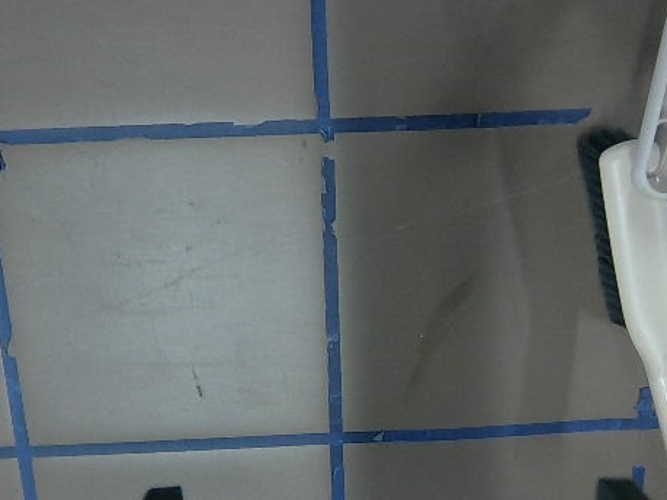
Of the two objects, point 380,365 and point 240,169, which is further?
point 380,365

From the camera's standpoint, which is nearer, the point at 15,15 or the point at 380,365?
the point at 15,15

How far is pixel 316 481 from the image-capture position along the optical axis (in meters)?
0.530

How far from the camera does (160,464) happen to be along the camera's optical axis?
0.523 m

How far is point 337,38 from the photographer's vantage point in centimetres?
45.2

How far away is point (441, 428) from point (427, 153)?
213 millimetres

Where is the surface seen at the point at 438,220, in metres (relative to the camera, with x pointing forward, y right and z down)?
(0.484, 0.075, -0.021)

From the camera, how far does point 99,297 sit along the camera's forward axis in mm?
490

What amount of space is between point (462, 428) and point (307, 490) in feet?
0.434

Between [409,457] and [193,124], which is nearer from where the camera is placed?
[193,124]

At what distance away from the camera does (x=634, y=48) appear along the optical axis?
18.08 inches

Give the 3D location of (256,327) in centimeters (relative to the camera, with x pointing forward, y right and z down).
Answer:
(49.9, -5.7, 5.8)

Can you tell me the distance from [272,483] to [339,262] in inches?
7.35

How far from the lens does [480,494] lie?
1.762ft

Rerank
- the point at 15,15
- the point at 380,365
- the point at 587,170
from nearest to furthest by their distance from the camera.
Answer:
the point at 15,15 < the point at 587,170 < the point at 380,365

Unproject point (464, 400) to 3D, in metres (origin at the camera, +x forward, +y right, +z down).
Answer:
(0.518, 0.101, 0.116)

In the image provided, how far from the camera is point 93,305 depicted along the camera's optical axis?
1.612 ft

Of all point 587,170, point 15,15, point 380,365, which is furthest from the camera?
point 380,365

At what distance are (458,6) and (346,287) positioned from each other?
0.208 meters

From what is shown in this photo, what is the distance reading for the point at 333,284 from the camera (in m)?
0.493

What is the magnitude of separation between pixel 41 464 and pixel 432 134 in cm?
38.7

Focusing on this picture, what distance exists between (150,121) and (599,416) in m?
0.402

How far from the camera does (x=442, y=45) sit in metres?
0.455
